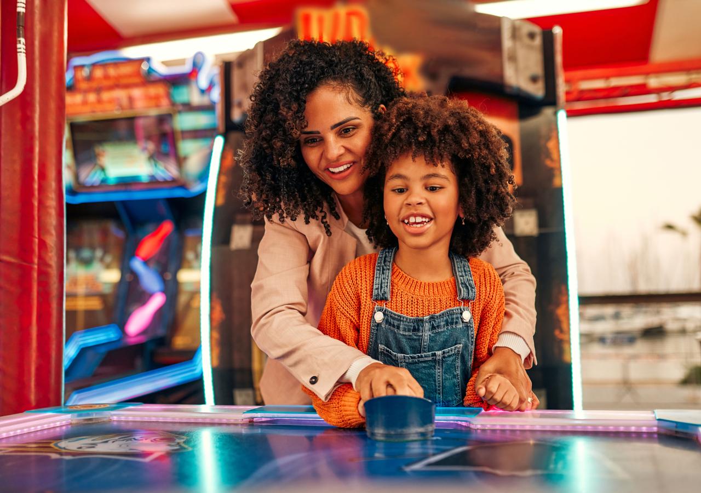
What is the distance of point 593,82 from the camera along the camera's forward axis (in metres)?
4.55

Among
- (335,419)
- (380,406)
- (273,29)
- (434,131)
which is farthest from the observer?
(273,29)

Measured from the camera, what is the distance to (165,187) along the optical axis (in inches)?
127

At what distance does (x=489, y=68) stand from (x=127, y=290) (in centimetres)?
241

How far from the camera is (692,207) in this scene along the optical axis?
4.39 metres

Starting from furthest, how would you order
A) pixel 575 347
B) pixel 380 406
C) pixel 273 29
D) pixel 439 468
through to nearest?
pixel 273 29, pixel 575 347, pixel 380 406, pixel 439 468

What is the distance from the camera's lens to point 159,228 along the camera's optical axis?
3.41 metres

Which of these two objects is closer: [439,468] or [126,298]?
[439,468]

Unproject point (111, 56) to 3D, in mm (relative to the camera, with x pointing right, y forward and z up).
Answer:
(-1226, 3299, 973)

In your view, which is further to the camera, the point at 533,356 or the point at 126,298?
the point at 126,298

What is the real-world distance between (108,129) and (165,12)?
3.54 feet

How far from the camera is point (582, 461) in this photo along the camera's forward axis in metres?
0.57

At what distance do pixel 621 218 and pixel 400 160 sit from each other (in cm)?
388

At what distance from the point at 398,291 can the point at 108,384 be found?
5.08ft

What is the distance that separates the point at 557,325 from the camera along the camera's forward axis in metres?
1.62

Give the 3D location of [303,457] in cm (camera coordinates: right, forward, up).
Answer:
(-5, 62, -20)

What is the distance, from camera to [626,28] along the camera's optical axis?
160 inches

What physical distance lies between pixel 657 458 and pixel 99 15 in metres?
4.23

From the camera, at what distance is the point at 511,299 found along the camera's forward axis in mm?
1166

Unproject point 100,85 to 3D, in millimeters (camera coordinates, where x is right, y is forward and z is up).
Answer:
(-1281, 3297, 824)

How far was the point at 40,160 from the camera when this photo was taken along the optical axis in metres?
1.24

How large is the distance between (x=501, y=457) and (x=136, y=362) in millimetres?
2615

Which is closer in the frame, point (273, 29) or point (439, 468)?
point (439, 468)
